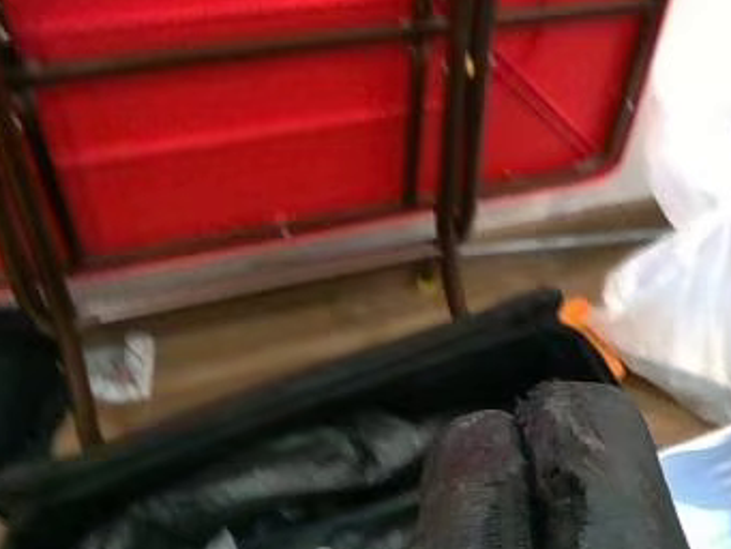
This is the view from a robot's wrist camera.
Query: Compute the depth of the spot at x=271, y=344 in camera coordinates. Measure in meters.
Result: 1.088 m
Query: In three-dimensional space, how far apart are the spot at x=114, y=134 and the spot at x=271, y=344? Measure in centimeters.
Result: 37.3 cm
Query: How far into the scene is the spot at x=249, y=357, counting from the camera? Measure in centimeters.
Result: 107.7 cm
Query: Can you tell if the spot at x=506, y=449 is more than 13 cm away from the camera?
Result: no
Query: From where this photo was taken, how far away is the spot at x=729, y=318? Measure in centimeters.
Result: 95.8 cm
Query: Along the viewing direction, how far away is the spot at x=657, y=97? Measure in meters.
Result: 0.992 m
